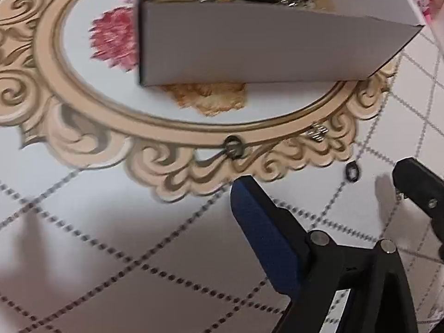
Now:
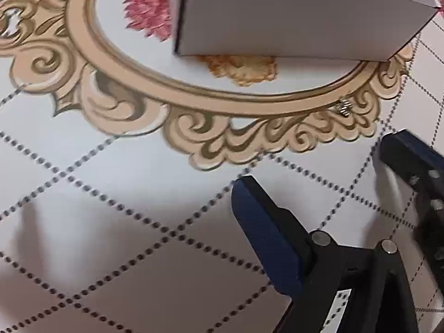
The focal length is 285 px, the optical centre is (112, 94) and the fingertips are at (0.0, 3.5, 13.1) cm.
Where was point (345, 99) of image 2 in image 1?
[319, 123]
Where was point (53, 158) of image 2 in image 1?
[22, 190]
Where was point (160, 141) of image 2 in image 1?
[123, 173]
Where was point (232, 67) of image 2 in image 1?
[199, 96]
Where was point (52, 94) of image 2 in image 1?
[19, 127]
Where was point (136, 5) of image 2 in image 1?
[103, 33]
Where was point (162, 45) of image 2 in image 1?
[127, 75]
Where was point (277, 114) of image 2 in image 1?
[245, 143]
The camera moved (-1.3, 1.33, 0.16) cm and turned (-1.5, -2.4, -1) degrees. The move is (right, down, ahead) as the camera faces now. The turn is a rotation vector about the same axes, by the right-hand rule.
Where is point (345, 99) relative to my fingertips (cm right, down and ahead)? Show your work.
In image 1: (319, 123)
Lens distortion: too large to triangulate
Depth: about 13.5 cm
Right of the camera: about 14.7 cm
Down from the camera: about 0.3 cm
Offset = (right, down, depth) - fingertips = (14.7, 0.3, 13.5) - (0.0, 3.5, 13.1) = (14.7, -3.2, 0.4) cm
Between the fingers? no
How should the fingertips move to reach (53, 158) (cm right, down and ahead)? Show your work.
In image 1: (22, 190)
Lens distortion: too large to triangulate
Depth: about 14.3 cm
Right of the camera: about -3.1 cm
Down from the camera: about 3.3 cm
Offset = (right, down, depth) - fingertips = (-3.1, 3.3, 14.3) - (0.0, 3.5, 13.1) = (-3.1, -0.2, 1.2) cm
Between the fingers? maybe
